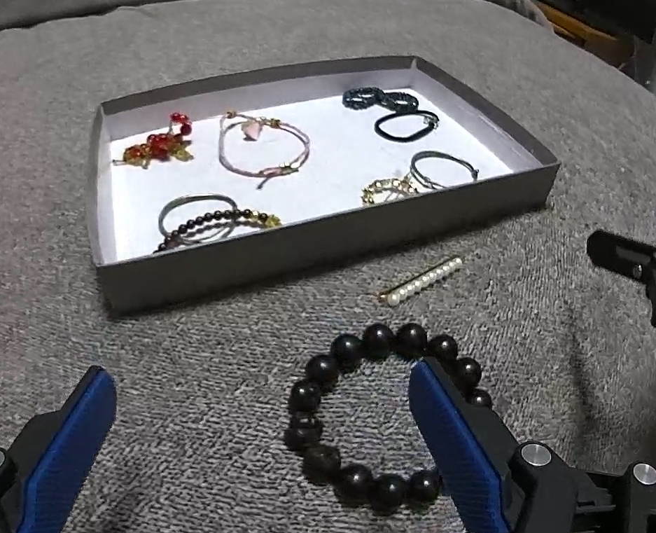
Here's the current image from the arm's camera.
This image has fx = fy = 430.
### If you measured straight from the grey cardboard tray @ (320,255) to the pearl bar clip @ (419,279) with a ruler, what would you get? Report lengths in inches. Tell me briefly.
Somewhere around 2.1 in.

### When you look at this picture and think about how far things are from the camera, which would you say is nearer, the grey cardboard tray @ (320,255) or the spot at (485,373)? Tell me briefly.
The nearer one is the spot at (485,373).

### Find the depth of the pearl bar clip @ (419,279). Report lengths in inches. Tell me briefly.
Its depth is about 8.6 in.

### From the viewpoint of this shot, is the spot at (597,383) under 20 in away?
Yes.

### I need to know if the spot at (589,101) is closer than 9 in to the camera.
No.

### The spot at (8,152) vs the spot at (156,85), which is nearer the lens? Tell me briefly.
That's the spot at (8,152).

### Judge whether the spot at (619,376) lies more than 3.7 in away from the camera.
Yes.

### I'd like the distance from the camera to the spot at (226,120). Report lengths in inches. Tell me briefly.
Looks like 13.0 in.

